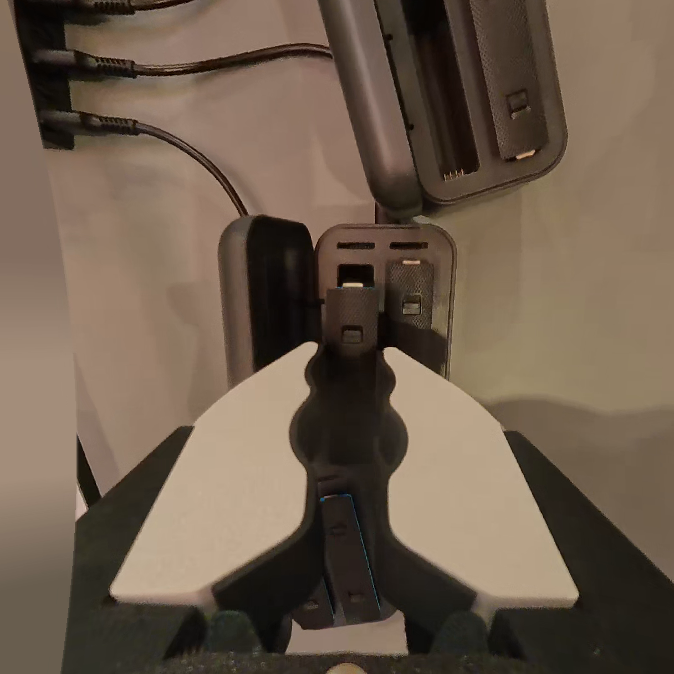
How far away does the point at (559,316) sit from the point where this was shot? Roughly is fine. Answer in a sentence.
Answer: The point at (559,316) lies at roughly 20 centimetres from the camera.
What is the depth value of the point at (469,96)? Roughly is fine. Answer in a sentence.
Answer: In camera coordinates, the point at (469,96) has a depth of 14 centimetres.
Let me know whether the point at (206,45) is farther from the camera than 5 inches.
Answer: yes
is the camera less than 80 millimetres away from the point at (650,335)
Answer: no
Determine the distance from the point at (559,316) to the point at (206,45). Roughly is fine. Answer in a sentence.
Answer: The distance from the point at (559,316) to the point at (206,45) is 19 centimetres.
